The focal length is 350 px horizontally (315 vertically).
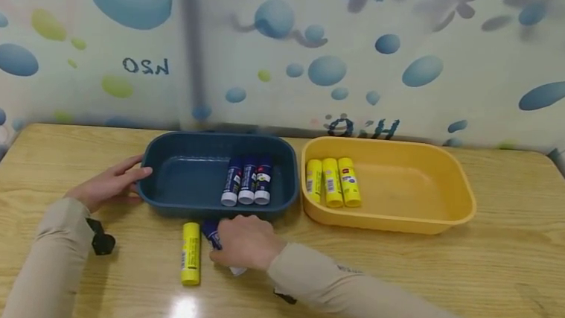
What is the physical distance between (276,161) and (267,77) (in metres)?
0.16

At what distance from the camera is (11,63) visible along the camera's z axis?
0.52 m

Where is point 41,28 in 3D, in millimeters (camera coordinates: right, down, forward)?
(-366, -224, 487)

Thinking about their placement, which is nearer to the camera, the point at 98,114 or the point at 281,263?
the point at 281,263

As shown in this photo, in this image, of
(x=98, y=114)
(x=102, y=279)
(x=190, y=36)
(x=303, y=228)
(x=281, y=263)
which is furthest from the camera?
(x=98, y=114)

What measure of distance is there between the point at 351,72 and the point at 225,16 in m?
0.23

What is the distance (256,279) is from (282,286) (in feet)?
0.41

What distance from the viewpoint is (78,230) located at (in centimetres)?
40.0

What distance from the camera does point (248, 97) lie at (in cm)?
64.0

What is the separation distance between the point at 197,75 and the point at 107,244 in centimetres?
32.9

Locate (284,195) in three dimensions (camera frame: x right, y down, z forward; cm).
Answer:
(0.3, 6.6, 58.7)

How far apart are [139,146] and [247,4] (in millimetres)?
340

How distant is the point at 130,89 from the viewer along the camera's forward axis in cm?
59.5

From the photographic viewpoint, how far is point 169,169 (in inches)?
22.87

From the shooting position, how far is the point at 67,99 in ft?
1.98

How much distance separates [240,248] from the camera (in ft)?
1.37

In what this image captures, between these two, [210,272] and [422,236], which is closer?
[210,272]

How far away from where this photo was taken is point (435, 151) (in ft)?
2.20

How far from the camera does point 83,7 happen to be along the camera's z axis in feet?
1.53

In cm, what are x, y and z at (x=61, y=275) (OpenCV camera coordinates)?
(-23.9, 14.2, 35.1)

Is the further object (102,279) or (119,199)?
(119,199)

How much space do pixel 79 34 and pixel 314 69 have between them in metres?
0.38

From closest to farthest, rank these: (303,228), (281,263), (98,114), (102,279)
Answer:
(281,263) → (102,279) → (303,228) → (98,114)
